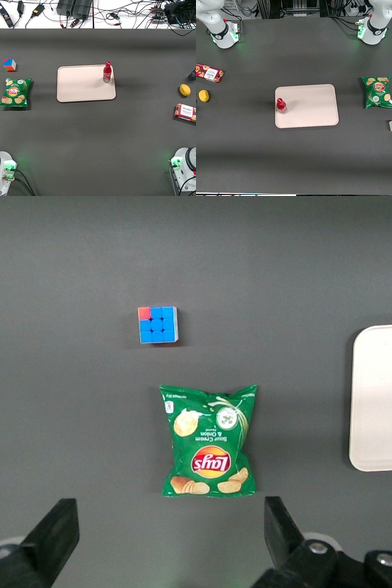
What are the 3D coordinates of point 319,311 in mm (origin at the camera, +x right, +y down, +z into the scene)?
(206, -134, 535)

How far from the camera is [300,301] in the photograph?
53.2cm

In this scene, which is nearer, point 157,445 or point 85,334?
point 85,334

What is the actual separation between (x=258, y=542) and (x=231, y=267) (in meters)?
0.53

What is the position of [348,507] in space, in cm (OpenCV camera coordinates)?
(29.2, 22.1, 61.0)

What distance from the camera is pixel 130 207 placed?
1.655ft

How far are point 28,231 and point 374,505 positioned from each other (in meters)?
0.78

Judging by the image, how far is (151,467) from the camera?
59.9cm

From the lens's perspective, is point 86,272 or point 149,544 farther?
point 149,544

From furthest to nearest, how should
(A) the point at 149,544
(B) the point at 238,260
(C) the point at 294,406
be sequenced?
(A) the point at 149,544 > (C) the point at 294,406 > (B) the point at 238,260

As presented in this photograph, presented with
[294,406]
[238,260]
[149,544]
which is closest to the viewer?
[238,260]

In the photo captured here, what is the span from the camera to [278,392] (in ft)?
1.85

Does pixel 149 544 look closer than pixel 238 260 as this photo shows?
No

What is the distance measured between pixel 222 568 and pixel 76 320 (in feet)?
1.80

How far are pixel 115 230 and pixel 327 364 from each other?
414 mm

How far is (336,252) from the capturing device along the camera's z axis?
1.694ft

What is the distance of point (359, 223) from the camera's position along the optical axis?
50.8 cm

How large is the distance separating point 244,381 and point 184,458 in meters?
0.17

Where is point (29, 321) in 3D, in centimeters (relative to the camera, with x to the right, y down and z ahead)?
(-28.4, -11.9, 54.0)

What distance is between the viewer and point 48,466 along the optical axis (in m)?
0.59

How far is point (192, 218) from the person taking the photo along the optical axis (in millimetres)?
507

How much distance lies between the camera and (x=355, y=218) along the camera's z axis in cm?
50.7

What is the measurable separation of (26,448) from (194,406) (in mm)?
328
